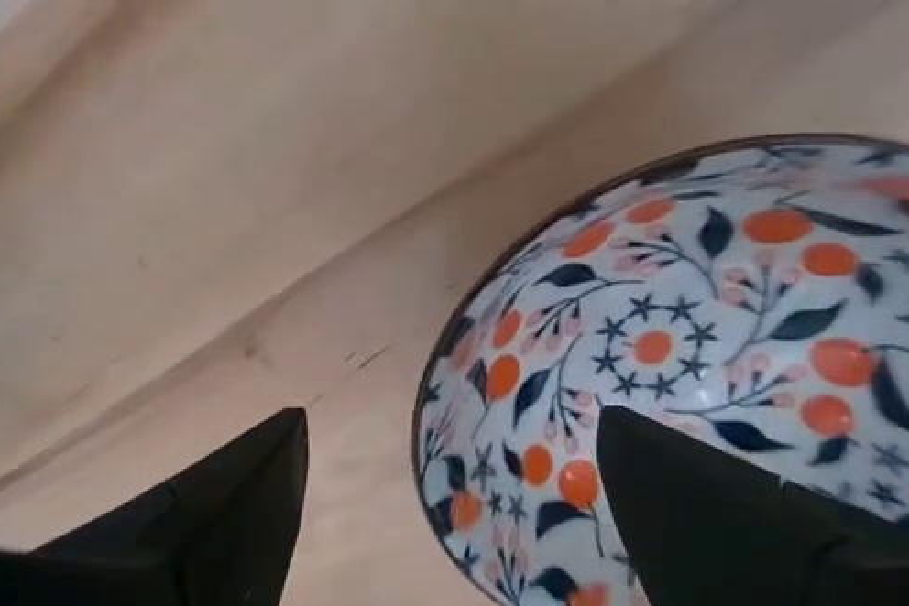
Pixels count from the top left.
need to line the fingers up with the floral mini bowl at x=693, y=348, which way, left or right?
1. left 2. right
2.
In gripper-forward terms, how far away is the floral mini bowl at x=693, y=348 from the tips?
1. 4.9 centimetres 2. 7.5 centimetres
1.
